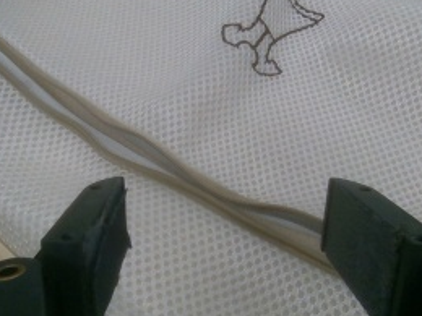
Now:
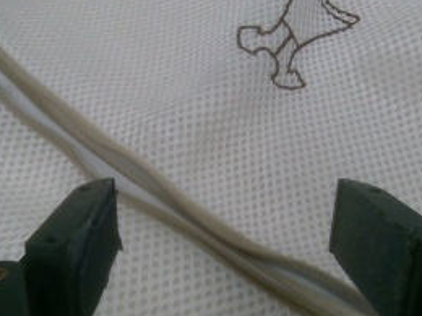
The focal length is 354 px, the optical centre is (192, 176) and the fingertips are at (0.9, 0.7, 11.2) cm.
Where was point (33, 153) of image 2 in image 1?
[51, 136]
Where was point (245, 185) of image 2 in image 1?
[236, 154]
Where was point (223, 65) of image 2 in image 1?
[211, 56]
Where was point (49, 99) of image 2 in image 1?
[63, 91]
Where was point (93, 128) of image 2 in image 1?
[103, 113]
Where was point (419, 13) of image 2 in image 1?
[372, 9]
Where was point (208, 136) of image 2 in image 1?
[202, 115]
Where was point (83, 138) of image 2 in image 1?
[95, 122]
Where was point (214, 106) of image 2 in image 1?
[206, 90]
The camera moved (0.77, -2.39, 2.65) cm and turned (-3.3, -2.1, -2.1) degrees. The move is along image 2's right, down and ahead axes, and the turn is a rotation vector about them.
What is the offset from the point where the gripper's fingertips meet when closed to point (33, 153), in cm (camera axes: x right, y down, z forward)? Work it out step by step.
Match in image 1: (51, 136)
Lens distortion: small
Without the rotation = (51, 136) rotated by (3.3, 2.1, 2.1) degrees = (67, 111)
Shift in y = 111 − 153 = -42 px
Pixels from centre = 111 − 176 = -65 px
Depth = (focal length × move down − pixels from centre × move ahead) ÷ shift = (354 × (-2.39) − (-65) × 2.65) ÷ (-42) = (-846.06 − (-172.25)) ÷ (-42) = -673.81 ÷ (-42) = 16.0 cm
Right of the camera = (x − centre x) × depth ÷ focal length = (33 − 192) × 16.0 ÷ 354 = -7.2 cm
Down from the camera = (y − centre y) × depth ÷ focal length = (153 − 176) × 16.0 ÷ 354 = -1.0 cm
Offset = (right, down, depth) − fingertips = (-7.2, -1.0, 16.0) − (0.9, 0.7, 11.2) = (-8.1, -1.7, 4.8) cm
If I closed now, would that point be between the fingertips? no
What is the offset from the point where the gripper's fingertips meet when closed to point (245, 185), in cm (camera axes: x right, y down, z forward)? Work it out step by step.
Match in image 1: (236, 154)
Lens distortion: small
Without the rotation = (236, 154) rotated by (3.3, 2.1, 2.1) degrees = (251, 135)
Shift in y = 135 − 185 = -50 px
Pixels from centre = 135 − 176 = -41 px
Depth = (focal length × move down − pixels from centre × move ahead) ÷ shift = (354 × (-2.39) − (-41) × 2.65) ÷ (-50) = (-846.06 − (-108.65)) ÷ (-50) = -737.41 ÷ (-50) = 14.7 cm
Right of the camera = (x − centre x) × depth ÷ focal length = (245 − 192) × 14.7 ÷ 354 = 2.2 cm
Down from the camera = (y − centre y) × depth ÷ focal length = (185 − 176) × 14.7 ÷ 354 = 0.4 cm
Offset = (right, down, depth) − fingertips = (2.2, 0.4, 14.7) − (0.9, 0.7, 11.2) = (1.3, -0.3, 3.5) cm
If I closed now, would that point be between the fingertips? no
